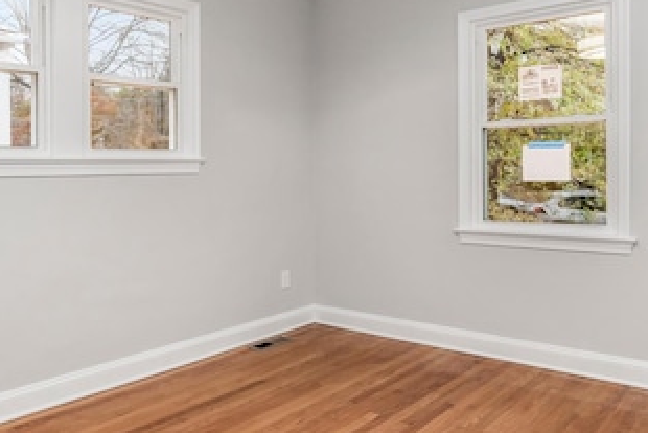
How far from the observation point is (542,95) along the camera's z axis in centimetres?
375

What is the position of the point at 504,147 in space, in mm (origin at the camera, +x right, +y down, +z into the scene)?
(1155, -455, 3938)

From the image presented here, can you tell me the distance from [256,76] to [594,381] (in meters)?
2.89

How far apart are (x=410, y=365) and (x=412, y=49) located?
2.13 meters

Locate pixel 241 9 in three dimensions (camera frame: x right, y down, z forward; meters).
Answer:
(-0.59, -1.46, 4.15)

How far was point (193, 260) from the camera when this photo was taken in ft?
12.9

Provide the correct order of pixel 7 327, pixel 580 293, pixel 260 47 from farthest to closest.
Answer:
pixel 260 47 > pixel 580 293 > pixel 7 327

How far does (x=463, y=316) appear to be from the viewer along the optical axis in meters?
4.12

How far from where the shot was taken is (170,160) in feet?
12.2

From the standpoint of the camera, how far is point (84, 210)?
3.31 meters

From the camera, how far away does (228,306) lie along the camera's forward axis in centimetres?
418

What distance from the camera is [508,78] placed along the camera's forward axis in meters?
3.89

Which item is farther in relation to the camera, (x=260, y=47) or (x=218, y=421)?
(x=260, y=47)

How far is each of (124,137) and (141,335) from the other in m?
1.19

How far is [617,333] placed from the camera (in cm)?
354

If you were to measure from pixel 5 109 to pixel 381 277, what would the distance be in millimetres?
2717

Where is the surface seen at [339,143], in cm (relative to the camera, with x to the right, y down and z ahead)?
(11, -57, 464)

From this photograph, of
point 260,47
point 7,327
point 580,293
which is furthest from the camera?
point 260,47

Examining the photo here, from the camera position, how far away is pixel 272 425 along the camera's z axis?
297 centimetres

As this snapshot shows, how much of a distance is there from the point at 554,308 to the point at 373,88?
6.35ft

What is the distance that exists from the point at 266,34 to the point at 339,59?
60 cm

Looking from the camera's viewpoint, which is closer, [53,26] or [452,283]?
[53,26]
